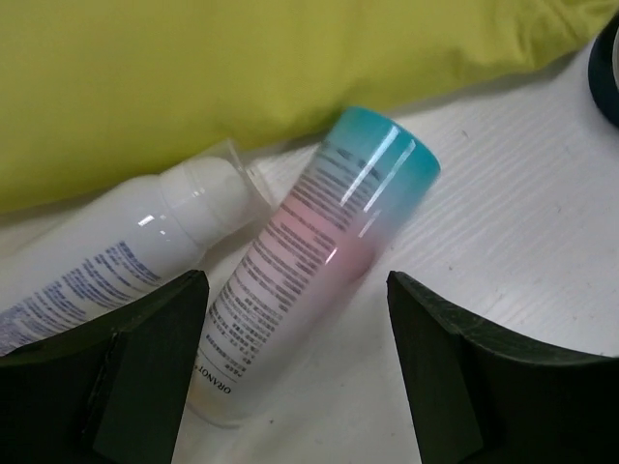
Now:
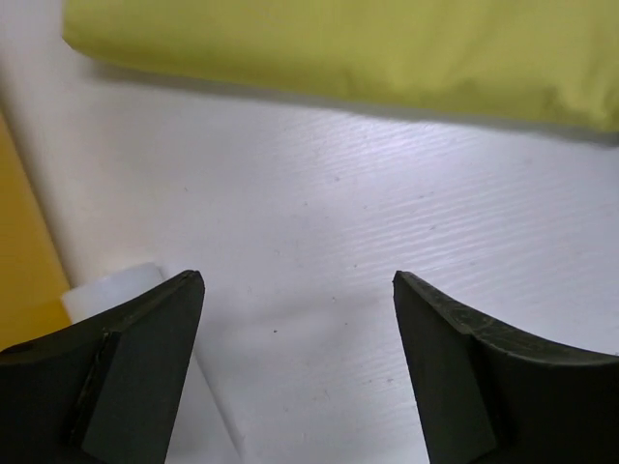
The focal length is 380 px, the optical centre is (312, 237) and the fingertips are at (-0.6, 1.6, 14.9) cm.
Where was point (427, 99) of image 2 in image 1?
[322, 116]
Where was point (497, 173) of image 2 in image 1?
[439, 158]
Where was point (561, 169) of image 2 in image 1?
[504, 127]
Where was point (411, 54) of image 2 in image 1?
[284, 77]
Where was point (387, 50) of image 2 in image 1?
[255, 84]
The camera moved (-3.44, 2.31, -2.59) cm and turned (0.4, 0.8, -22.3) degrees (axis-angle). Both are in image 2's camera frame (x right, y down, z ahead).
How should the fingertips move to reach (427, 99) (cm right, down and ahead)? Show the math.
Match in image 1: (322, 116)
Lens distortion: small
Without the rotation = (322, 116) rotated by (-0.4, -0.8, 22.3) degrees = (361, 131)
Parallax in x = 361 − 427 = -66 px
Pixels from centre = 361 − 312 = 49 px
Depth = (focal length × move right − pixels from centre × move ahead) / parallax = (380 × (-3.44) − 49 × (-2.59)) / (-66) = (-1307.2 − (-126.91)) / (-66) = -1180.29 / (-66) = 17.9 cm
Right of the camera = (x − centre x) × depth / focal length = (427 − 312) × 17.9 / 380 = 5.4 cm
Down from the camera = (y − centre y) × depth / focal length = (99 − 237) × 17.9 / 380 = -6.5 cm
Offset = (right, down, depth) − fingertips = (5.4, -6.5, 17.9) − (-0.6, 1.6, 14.9) = (6.0, -8.1, 3.0) cm
Would the fingertips close on that exact spot? no
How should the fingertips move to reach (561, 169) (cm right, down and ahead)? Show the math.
Match in image 1: (504, 127)
Lens distortion: small
Without the rotation = (504, 127) rotated by (-0.4, -0.8, 22.3) degrees = (524, 210)
Parallax in y = 210 − 169 = 41 px
Pixels from centre = 210 − 237 = -27 px
Depth = (focal length × move down − pixels from centre × move ahead) / parallax = (380 × 2.31 − (-27) × (-2.59)) / 41 = (877.8 − 69.93) / 41 = 807.87 / 41 = 19.7 cm
Right of the camera ≈ 13.1 cm
Down from the camera ≈ -3.6 cm
Offset = (right, down, depth) − fingertips = (13.1, -3.6, 19.7) − (-0.6, 1.6, 14.9) = (13.7, -5.2, 4.8) cm
Would the fingertips close on that exact spot? no
